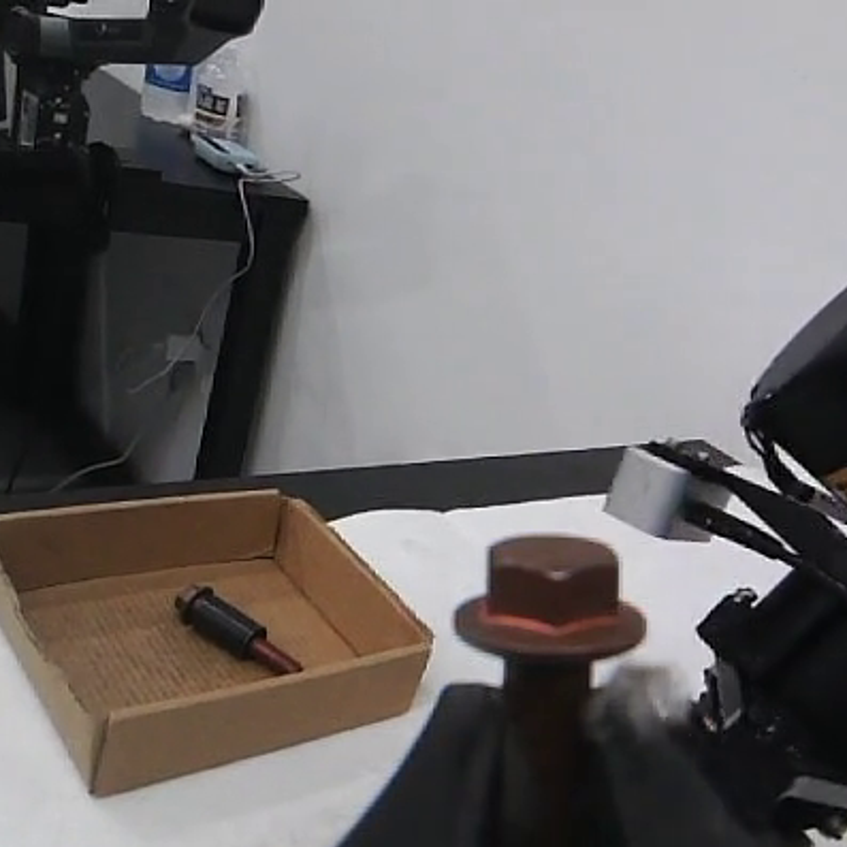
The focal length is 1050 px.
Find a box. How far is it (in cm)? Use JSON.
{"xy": [246, 715], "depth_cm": 43.8}
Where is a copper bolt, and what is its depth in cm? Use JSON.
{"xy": [542, 643], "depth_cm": 9.9}
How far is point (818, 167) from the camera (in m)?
0.85
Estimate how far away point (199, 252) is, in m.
1.56
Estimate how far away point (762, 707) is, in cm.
30.1
